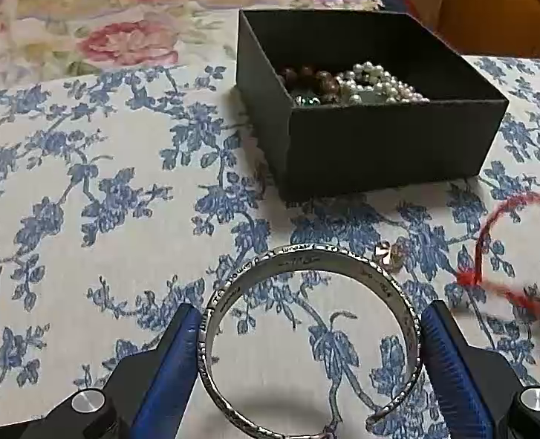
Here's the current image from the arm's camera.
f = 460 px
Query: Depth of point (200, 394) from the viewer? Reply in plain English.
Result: In camera coordinates, point (200, 394) has a depth of 0.161m.
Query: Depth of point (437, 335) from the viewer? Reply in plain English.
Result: In camera coordinates, point (437, 335) has a depth of 0.103m.
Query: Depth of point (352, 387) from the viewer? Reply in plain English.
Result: In camera coordinates, point (352, 387) has a depth of 0.166m.
